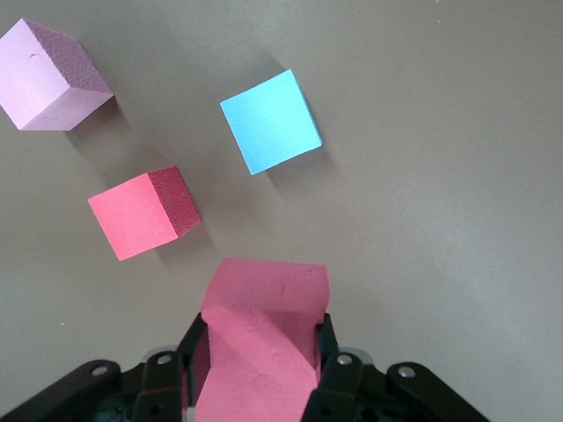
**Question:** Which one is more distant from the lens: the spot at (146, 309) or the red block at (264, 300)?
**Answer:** the spot at (146, 309)

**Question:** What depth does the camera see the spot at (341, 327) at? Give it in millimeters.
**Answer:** 355mm

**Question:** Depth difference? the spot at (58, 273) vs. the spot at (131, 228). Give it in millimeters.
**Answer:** 89mm

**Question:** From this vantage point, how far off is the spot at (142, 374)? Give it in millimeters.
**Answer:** 113mm

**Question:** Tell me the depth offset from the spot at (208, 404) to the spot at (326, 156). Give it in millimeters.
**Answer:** 167mm

